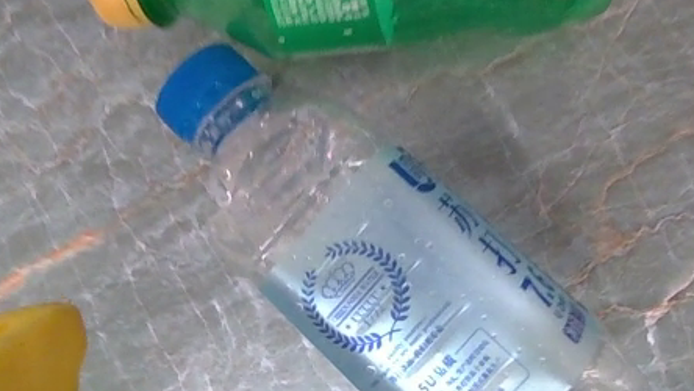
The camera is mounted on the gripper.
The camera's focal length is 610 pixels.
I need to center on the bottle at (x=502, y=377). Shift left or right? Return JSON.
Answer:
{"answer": "right"}
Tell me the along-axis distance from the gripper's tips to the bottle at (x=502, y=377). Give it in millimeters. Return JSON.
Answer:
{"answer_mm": 38}
